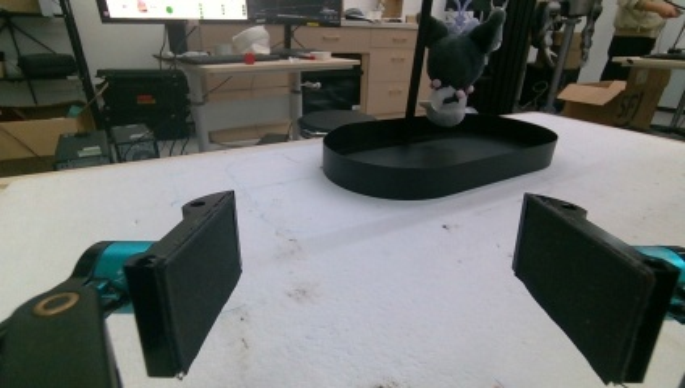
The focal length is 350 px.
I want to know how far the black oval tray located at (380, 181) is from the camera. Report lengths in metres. 0.314
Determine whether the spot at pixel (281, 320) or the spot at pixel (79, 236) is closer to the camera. spot at pixel (281, 320)
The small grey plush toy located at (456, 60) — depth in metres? 0.403
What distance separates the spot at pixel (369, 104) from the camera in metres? 2.450
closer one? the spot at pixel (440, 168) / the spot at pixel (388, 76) spot at pixel (440, 168)
